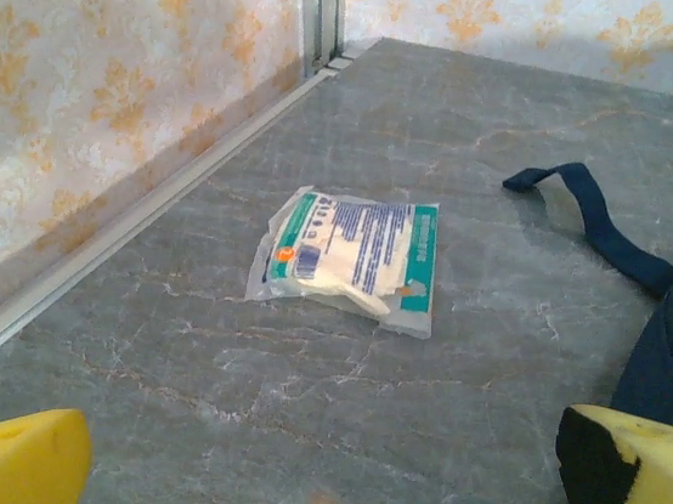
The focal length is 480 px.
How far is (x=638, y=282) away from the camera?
0.256m

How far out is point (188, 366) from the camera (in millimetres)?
214

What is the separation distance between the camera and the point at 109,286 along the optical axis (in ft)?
0.811

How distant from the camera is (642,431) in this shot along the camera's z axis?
80mm

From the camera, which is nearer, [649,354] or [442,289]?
[649,354]

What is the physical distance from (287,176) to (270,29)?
20.9 centimetres

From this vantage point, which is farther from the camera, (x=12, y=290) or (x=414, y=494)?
(x=12, y=290)

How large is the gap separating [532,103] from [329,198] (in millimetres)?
216

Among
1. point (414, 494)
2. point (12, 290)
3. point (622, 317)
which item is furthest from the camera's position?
point (12, 290)

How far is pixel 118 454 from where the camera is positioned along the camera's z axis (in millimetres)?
184

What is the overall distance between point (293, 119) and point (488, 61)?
21.2cm

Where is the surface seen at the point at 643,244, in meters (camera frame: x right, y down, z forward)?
(0.175, -0.004, 0.279)

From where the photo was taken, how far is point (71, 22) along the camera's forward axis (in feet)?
0.903

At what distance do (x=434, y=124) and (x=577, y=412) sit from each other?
31.4 cm

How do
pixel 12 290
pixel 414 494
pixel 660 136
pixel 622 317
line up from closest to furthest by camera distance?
pixel 414 494, pixel 622 317, pixel 12 290, pixel 660 136

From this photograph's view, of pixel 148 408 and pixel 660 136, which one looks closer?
pixel 148 408

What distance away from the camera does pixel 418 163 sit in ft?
1.099

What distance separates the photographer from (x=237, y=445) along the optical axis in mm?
188

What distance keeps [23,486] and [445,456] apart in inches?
6.02

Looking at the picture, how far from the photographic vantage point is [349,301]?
23.3 centimetres

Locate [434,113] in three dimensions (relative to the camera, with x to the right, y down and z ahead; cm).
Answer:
(7.8, -11.1, 38.6)

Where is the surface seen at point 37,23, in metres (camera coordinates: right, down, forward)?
(-0.168, -0.128, 0.258)

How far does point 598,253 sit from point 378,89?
23.0cm
